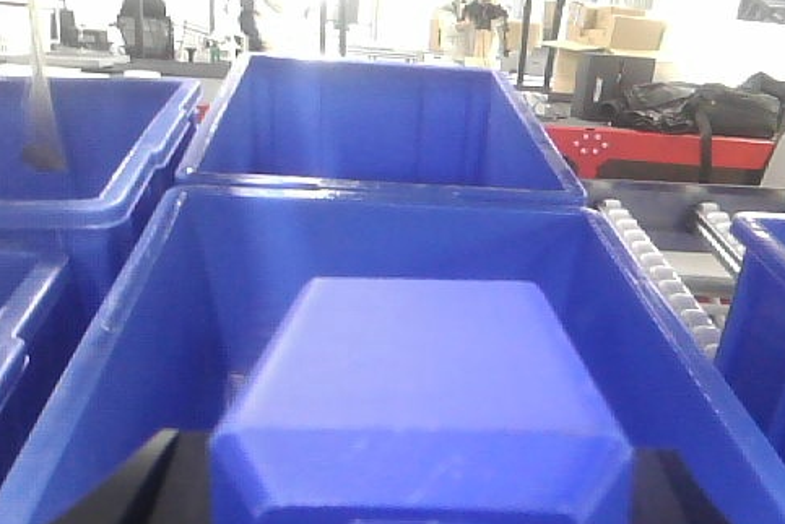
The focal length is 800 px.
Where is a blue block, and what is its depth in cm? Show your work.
Position in the image: (421, 451)
Edges: (214, 511), (626, 514)
Span in the image = sqrt((626 - 214)^2 + (514 - 511)^2) = 412 px
Actual span ≈ 4.1 cm
Distance from the camera = focal length * actual span / span in the image = 800 * 4.1 / 412 = 8.0 cm
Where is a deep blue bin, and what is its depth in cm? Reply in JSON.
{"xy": [212, 277], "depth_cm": 63.0}
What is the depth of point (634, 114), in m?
2.541
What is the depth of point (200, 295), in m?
0.613
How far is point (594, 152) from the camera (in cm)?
250.9
